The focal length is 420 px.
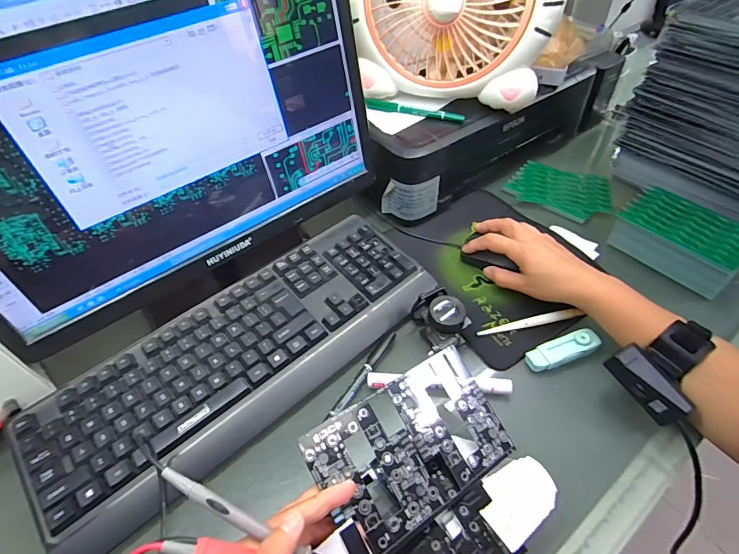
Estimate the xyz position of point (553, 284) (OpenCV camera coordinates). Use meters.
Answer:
(0.196, 0.007, 0.449)

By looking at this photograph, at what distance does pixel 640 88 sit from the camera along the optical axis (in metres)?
0.563

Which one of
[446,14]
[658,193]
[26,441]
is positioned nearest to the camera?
[26,441]

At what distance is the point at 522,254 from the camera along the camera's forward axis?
46.6 centimetres

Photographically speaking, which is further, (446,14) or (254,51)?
(446,14)

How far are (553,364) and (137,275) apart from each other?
17.22 inches

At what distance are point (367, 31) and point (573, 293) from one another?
40.6 centimetres

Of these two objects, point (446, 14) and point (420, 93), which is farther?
point (420, 93)

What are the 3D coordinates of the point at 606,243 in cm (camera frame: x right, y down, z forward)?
(31.3, -4.6, 55.8)

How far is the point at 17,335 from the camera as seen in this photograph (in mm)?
386

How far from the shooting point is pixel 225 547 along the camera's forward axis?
26.1 centimetres

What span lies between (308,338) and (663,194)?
1.554ft

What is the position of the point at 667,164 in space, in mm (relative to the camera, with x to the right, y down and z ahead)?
(403, -154, 569)

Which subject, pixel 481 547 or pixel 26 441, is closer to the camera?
pixel 481 547

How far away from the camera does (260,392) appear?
0.415m

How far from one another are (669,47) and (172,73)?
572 mm

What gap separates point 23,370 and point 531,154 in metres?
0.721

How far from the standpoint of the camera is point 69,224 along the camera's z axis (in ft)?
1.212

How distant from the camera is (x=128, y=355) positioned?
42.6 cm

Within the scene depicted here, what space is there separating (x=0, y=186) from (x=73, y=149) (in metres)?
0.061

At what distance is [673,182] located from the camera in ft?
1.883

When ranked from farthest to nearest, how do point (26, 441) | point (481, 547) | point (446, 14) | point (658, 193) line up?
1. point (658, 193)
2. point (446, 14)
3. point (26, 441)
4. point (481, 547)

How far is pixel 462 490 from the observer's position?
0.345 metres
